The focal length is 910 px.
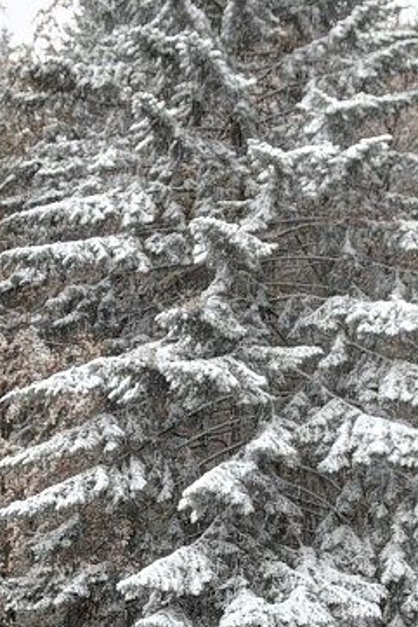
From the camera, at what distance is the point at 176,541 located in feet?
31.9

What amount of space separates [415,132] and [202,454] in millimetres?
7483

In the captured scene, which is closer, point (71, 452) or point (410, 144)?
point (71, 452)

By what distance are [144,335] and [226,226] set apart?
7.43 feet

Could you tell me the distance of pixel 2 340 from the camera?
388 inches

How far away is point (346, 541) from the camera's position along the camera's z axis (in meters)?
9.41

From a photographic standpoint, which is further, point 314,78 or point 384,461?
point 314,78

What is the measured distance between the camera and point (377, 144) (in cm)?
949

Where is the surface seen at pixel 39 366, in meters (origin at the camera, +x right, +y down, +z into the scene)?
(-1.77, 0.57, 9.84)

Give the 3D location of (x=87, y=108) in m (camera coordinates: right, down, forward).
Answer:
(-1.50, -2.55, 12.21)

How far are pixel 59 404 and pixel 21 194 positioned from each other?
10.4 ft

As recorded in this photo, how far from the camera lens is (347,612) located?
807cm

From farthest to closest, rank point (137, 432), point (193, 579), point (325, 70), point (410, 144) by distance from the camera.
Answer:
point (410, 144) → point (325, 70) → point (137, 432) → point (193, 579)

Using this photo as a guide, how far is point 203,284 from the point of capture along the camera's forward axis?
11310 millimetres

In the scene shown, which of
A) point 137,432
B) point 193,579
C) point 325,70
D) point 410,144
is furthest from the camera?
point 410,144

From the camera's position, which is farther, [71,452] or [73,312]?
[73,312]

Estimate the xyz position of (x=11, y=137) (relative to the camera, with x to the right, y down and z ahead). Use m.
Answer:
(-2.39, -2.11, 11.90)

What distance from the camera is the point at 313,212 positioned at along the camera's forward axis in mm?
11032

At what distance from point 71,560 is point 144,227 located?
3788 millimetres

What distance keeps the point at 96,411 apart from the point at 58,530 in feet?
4.49

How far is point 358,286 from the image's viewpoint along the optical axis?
1093cm

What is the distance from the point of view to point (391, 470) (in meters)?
9.75

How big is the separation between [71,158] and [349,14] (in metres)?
3.74
